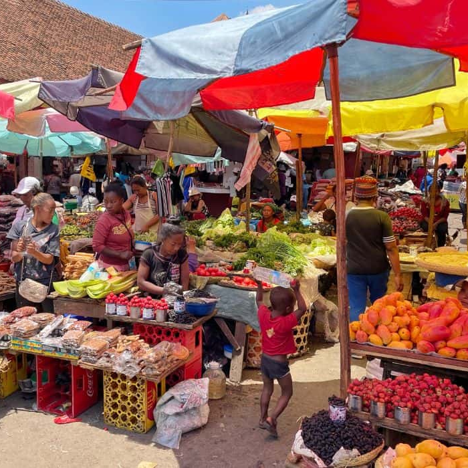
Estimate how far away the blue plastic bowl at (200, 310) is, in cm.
494.9
